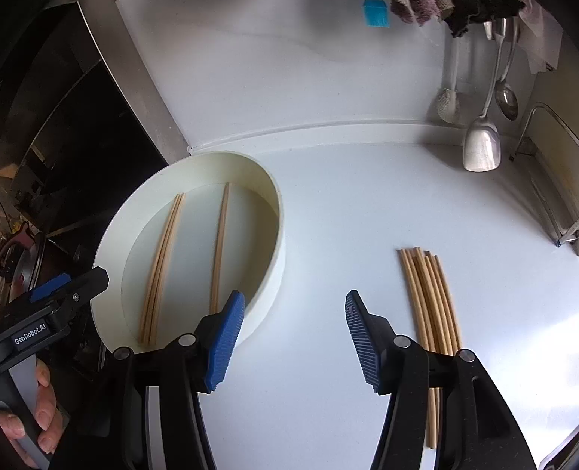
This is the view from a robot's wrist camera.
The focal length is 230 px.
Looking at this photo, what's the depth of point column 242, row 206? Give it in inches. Roughly is fine.
12 in
Which of these two is further from the camera: point column 250, row 222, point column 433, row 384?
Point column 250, row 222
What is the distance between the camera and point column 251, row 365? Give it in inches. Roughly is fine.
8 in
How far is point column 330, row 331 from where the picture was taken? Give it in inches. Roughly is fine.
9 in
I'd like to know the distance between point column 251, row 365 and point column 242, row 206. Give it in inches. Roughly is fine.
8 in
